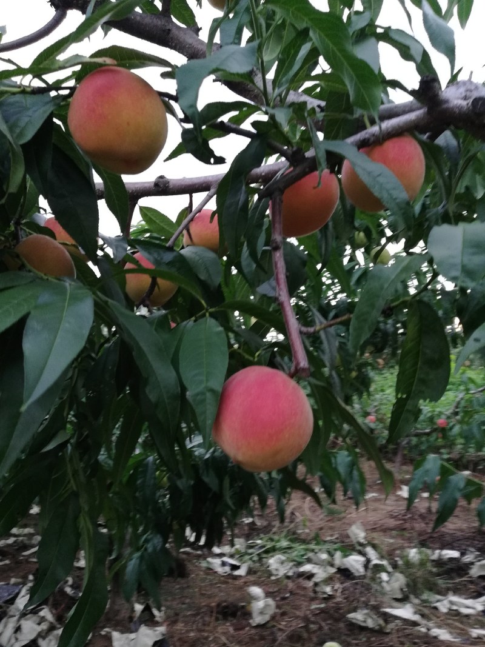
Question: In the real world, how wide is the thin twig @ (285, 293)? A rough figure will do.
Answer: 8 mm.

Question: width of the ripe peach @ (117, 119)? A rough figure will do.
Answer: 80 mm.

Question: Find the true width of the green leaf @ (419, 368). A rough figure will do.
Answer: 43 mm.

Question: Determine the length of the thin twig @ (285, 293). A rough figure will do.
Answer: 129 mm.

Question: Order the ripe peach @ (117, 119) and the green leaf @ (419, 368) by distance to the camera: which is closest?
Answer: The ripe peach.

